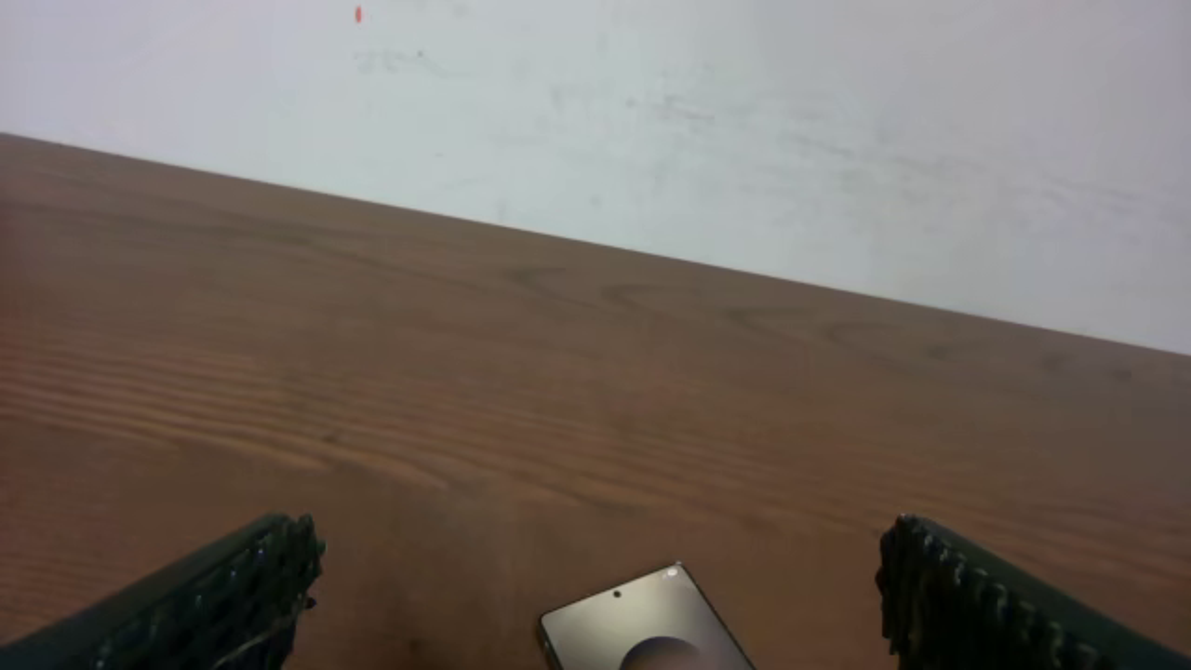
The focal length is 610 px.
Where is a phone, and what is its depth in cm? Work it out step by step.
Pixel: (642, 626)
Endpoints: (544, 616), (717, 616)
Apparent size = 717 − 544 = 173 px
True size ≈ 7.8 cm
Depth = focal length × true size ÷ apparent size = 610 × 7.8 ÷ 173 = 27.5 cm
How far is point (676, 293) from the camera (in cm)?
56.8
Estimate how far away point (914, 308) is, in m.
0.654
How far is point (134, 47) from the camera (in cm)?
53.3
